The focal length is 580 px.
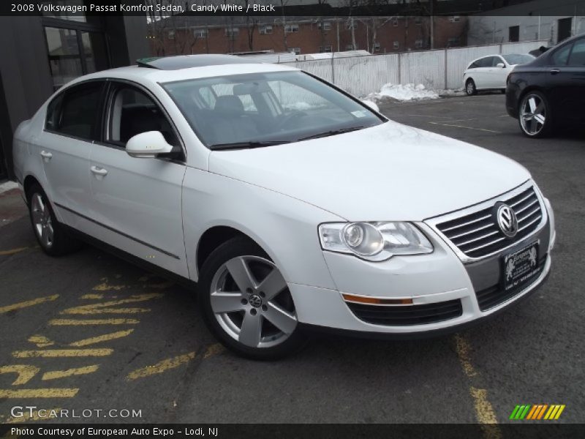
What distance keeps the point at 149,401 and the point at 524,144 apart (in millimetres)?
7671

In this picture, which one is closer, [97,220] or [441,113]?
[97,220]

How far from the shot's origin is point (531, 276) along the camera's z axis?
10.1 feet

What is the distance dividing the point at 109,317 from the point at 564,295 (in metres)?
3.06

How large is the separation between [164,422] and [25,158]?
349 centimetres

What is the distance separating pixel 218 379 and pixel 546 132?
7710 millimetres

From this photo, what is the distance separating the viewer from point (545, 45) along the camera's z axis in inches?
1136

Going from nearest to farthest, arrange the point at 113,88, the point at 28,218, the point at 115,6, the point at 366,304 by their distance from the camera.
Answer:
the point at 366,304, the point at 113,88, the point at 28,218, the point at 115,6

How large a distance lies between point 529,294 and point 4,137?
7.95 m

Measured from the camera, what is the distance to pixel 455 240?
272 cm

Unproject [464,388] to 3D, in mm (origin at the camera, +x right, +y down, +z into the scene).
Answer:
(853, 838, 2877)

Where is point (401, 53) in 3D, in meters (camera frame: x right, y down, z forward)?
(4.80, -7.32, 25.69)

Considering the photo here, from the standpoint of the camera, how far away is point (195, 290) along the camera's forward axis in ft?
11.7

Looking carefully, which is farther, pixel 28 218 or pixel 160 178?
pixel 28 218

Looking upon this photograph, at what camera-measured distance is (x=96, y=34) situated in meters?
12.2

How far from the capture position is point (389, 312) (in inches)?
107

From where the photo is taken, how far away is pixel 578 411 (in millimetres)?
2631

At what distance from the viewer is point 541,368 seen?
9.82ft

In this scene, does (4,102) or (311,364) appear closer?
(311,364)

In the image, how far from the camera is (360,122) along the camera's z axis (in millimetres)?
4094

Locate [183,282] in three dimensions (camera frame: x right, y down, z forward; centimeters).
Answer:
(-68, 39, 363)

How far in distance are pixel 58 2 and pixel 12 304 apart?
25.6 ft

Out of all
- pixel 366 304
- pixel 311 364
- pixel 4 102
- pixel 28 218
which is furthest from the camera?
pixel 4 102
